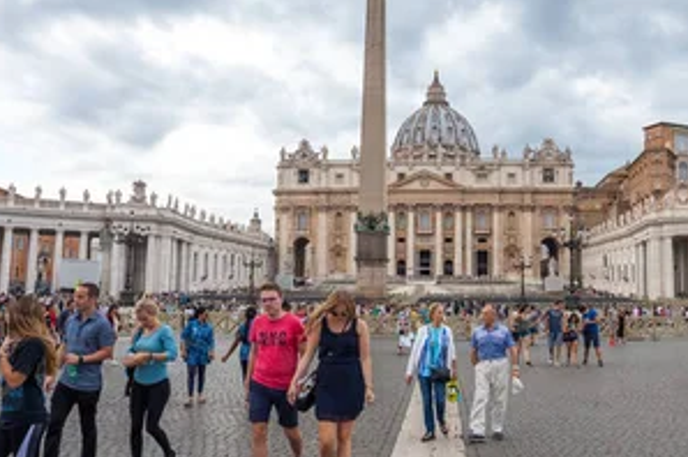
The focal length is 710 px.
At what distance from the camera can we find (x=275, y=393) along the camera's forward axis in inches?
216

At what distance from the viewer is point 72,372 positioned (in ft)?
19.2

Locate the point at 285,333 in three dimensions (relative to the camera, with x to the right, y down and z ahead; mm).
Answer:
(-418, 797, 5481)

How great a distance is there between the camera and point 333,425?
522 cm

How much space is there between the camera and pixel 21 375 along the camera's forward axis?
4.69m

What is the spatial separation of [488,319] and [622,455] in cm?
200

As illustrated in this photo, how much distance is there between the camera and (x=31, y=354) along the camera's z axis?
188 inches

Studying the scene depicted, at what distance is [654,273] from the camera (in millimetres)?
49995

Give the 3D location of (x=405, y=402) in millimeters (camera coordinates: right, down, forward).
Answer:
(932, 2550, 10348)

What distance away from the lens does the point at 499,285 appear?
198 feet

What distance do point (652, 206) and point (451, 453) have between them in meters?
50.0

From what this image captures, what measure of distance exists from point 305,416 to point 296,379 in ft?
13.5

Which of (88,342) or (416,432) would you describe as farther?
(416,432)

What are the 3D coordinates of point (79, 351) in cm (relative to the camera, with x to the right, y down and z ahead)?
(-203, 97, 589)

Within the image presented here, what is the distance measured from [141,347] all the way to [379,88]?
21.9 meters

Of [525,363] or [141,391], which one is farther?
[525,363]

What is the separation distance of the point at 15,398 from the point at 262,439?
1631mm

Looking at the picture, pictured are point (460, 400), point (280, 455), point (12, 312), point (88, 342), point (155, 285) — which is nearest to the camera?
point (12, 312)

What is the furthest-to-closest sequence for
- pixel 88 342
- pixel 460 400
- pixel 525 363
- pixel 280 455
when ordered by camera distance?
pixel 525 363, pixel 460 400, pixel 280 455, pixel 88 342

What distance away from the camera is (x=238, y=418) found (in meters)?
9.15

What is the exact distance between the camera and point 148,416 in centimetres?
624

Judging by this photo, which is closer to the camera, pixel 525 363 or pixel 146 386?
pixel 146 386

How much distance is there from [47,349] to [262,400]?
1.50m
